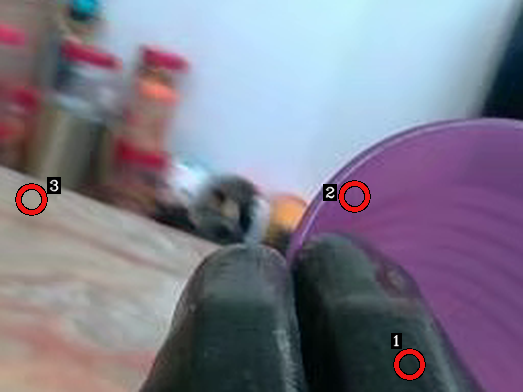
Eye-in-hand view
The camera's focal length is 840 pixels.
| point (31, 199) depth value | 85.3 cm. |
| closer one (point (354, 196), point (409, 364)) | Point (409, 364). |
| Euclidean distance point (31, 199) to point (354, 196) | 76.4 cm. |
